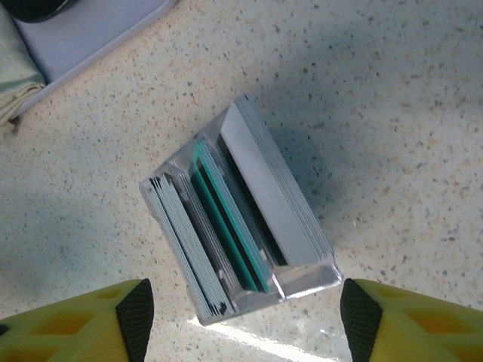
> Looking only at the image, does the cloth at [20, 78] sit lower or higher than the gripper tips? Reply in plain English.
In the image, the cloth at [20, 78] appears higher than the gripper tips.
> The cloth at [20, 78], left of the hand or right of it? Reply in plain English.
Measured against the claw, the cloth lies left.
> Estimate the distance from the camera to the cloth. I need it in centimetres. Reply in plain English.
From where the picture was taken, the cloth is about 29.0 centimeters away.
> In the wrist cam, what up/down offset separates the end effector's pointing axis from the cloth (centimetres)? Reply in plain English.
To bring the jaws onto the cloth vertically in the wrist view, the gripper should travel 3.8 centimeters up.
